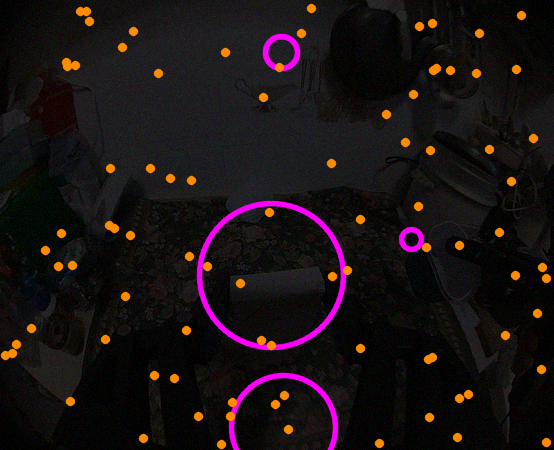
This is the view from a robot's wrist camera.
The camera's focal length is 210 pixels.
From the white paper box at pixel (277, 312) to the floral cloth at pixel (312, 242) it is 35.9 centimetres.
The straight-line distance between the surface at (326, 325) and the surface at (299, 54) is 50.3 centimetres.
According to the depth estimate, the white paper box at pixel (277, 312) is 11.2 centimetres from the camera.
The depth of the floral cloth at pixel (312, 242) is 46.3 centimetres.
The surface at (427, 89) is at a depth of 36.1 centimetres.
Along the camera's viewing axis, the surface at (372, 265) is 41.5 centimetres out.
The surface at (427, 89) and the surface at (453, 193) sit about 27.8 centimetres from each other.
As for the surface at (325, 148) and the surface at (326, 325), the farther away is the surface at (325, 148).
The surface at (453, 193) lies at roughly 33.1 centimetres from the camera.
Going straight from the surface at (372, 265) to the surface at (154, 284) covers 44.4 centimetres.
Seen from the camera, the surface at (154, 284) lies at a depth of 35.2 centimetres.
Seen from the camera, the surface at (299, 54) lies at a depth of 32.3 centimetres.
